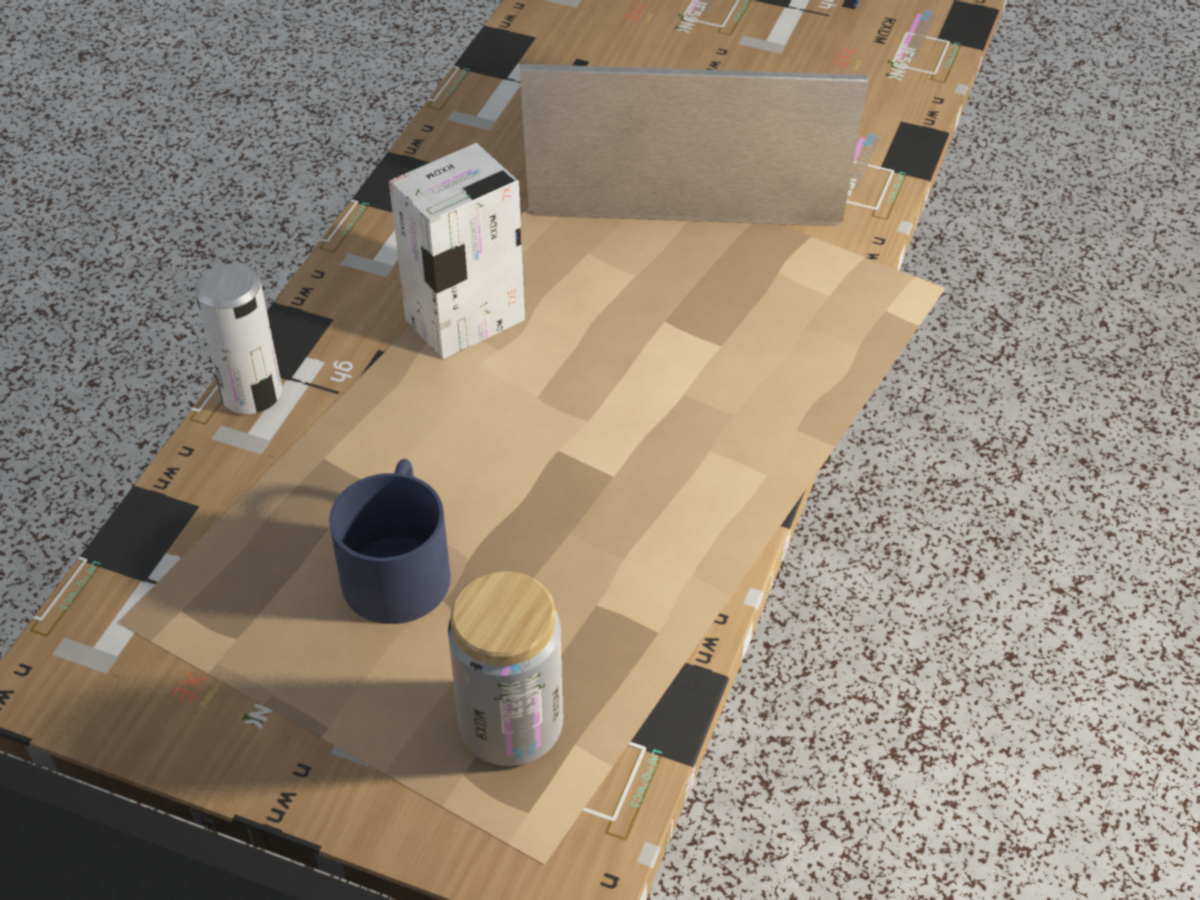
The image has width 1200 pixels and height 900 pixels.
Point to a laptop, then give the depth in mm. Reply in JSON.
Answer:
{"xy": [690, 143], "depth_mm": 1514}

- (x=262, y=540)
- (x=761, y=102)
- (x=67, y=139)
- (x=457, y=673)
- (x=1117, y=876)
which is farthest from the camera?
(x=67, y=139)

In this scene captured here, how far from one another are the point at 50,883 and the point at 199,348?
1.523 metres

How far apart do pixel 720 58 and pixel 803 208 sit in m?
0.289

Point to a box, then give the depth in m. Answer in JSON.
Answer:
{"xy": [459, 249], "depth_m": 1.402}

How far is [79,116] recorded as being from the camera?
2.960 metres

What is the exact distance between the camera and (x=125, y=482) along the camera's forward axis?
7.829 feet

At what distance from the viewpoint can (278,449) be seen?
1.410 m

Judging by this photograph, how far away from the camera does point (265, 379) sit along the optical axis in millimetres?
1411

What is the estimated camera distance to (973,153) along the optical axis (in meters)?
2.894

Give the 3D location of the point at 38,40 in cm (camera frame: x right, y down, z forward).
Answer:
(-105.7, -77.1, 311.6)

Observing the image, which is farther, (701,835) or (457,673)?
(701,835)

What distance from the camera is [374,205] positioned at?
5.327 feet

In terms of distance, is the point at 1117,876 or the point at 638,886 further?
the point at 1117,876

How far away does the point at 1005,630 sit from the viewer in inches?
87.21

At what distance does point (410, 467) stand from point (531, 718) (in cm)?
25.9

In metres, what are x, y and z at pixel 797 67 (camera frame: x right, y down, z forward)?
(0.212, -0.411, 1.777)

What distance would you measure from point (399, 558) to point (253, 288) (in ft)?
0.910

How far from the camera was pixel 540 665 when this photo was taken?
1.119 metres
